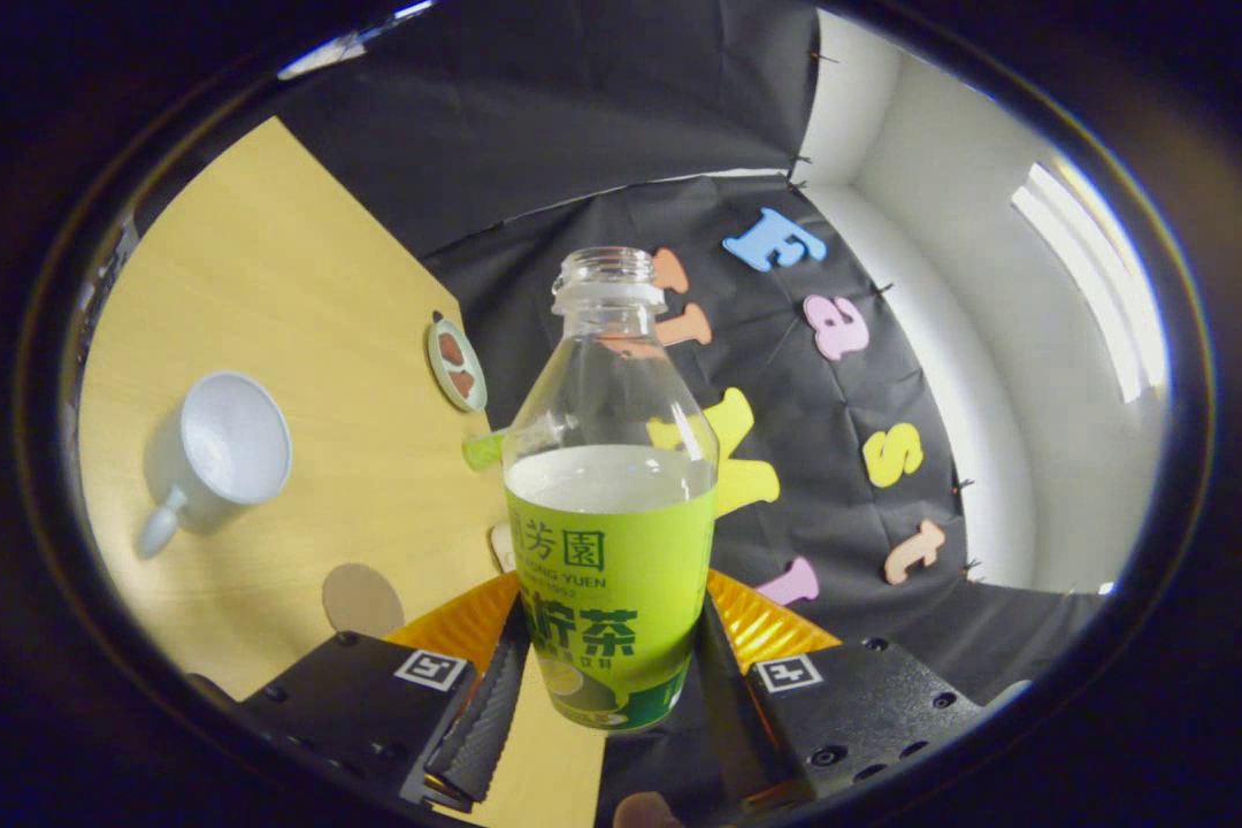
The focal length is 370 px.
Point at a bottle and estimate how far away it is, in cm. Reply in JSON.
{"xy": [611, 452], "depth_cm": 8.9}
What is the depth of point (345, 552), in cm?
26.2
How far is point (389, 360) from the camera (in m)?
0.508
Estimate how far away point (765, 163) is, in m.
0.974
